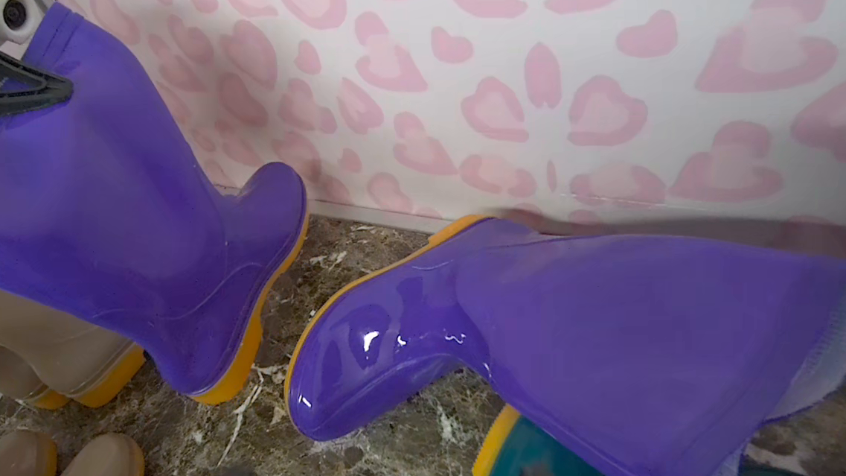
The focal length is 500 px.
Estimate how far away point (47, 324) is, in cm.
45.7
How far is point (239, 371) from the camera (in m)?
0.44
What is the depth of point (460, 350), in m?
0.35
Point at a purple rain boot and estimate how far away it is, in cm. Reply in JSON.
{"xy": [646, 343], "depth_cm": 25.2}
